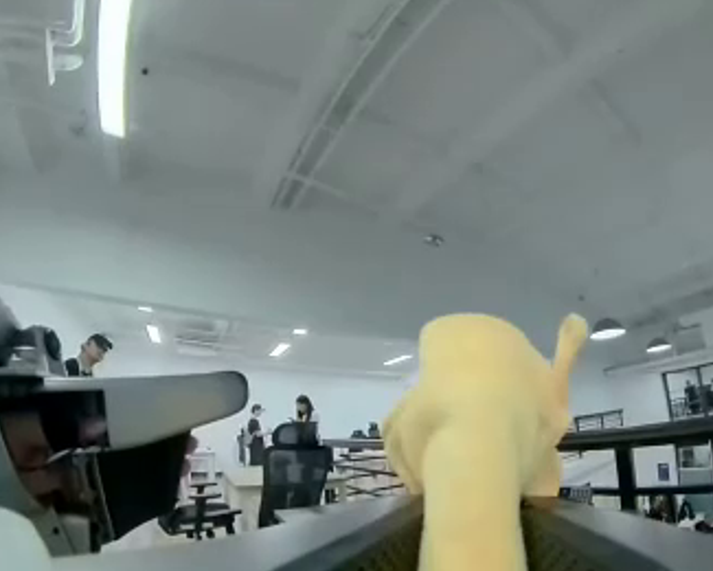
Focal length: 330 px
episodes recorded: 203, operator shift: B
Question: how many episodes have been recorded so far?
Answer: 203 episodes

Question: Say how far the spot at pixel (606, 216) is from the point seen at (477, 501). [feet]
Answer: 14.8 ft

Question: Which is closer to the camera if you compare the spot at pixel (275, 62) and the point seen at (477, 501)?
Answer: the point seen at (477, 501)

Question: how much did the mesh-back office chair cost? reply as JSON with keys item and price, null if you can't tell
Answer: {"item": "mesh-back office chair", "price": null}

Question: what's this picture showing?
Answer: A low, upward-looking view of a bright open office with a pale yellow object up close, a grey and black device on the left, and office chairs and people in the background.

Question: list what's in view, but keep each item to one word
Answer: Chairs, people, lights, ceiling, railing, desk

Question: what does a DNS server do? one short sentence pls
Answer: It translates domain names into IP addresses.

